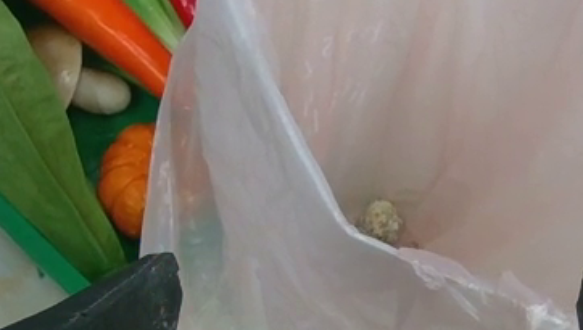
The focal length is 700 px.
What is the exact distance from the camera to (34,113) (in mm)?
408

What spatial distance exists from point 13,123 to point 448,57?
0.238m

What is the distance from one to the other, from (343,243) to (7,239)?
0.335 m

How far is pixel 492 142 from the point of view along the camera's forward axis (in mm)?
381

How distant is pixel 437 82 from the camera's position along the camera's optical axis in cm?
38.1

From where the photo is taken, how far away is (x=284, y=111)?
0.183m

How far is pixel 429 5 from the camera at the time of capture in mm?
342

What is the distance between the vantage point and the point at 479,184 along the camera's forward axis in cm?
39.8

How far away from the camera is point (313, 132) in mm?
314

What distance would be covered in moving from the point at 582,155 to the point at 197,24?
0.662 feet

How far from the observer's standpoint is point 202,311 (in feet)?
0.952

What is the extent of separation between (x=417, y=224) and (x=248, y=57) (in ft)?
0.971

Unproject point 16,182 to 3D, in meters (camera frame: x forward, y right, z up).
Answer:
(0.402, -0.150, -0.010)

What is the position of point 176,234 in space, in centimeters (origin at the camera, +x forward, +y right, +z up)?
(29.4, -4.7, -2.9)

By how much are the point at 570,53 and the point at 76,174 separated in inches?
11.02

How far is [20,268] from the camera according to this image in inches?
17.49

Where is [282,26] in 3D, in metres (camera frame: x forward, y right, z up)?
(0.258, -0.002, 0.050)

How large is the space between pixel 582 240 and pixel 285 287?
168 millimetres
